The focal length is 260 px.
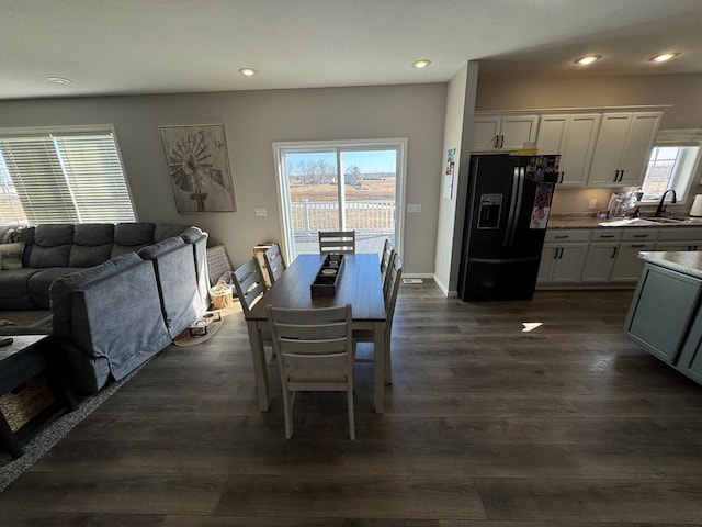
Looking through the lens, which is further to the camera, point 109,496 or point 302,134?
point 302,134

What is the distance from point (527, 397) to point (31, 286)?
17.2ft

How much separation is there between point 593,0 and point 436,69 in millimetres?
1421

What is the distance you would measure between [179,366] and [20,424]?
902 mm

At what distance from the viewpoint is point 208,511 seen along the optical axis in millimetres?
1327

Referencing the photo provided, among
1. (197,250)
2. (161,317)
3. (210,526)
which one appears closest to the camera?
(210,526)

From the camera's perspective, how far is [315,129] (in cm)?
367

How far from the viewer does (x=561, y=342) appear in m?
2.55

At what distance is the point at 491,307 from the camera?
10.6 feet

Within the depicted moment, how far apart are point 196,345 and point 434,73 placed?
400 centimetres

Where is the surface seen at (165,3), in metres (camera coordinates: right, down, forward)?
(-1.21, -1.68, 1.71)

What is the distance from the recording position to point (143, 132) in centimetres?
374

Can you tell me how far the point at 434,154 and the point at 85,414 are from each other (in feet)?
14.5

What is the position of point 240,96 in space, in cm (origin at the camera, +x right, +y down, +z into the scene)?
(-149, -227, 357)

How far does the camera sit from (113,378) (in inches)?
84.0

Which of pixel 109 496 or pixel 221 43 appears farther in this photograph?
pixel 221 43

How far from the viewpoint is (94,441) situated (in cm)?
170

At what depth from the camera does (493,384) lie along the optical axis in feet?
6.81

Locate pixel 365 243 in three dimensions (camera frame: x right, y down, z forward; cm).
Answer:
(24, -33, 426)

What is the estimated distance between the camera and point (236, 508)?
1333 millimetres

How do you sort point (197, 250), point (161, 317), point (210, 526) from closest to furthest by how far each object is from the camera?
point (210, 526) → point (161, 317) → point (197, 250)

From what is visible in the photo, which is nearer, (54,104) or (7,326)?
(7,326)

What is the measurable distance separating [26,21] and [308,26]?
1979 mm
